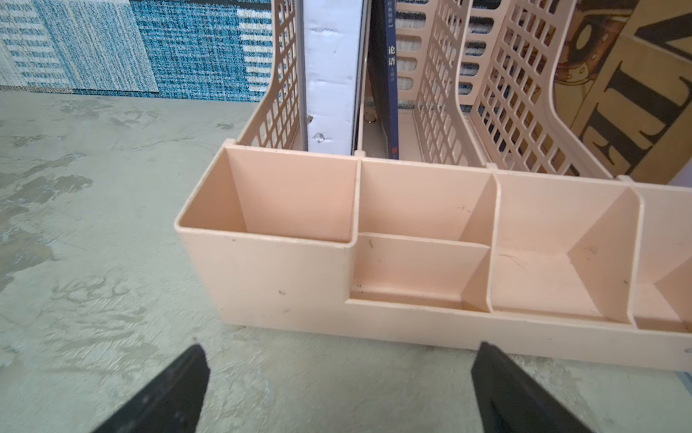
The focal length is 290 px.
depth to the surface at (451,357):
19.6 centimetres
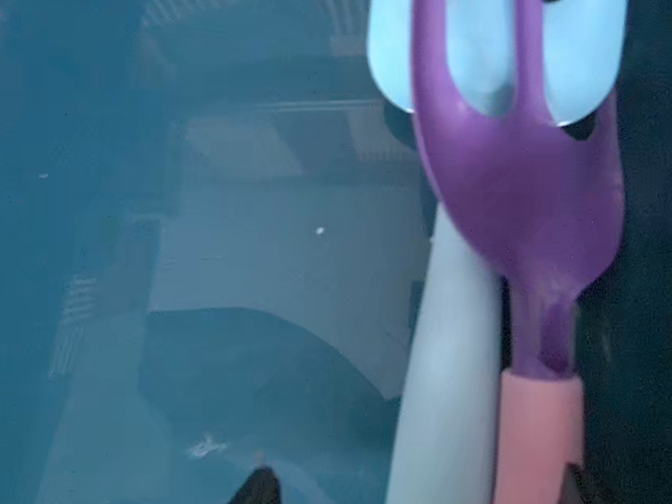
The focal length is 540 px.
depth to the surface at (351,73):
16.8 centimetres
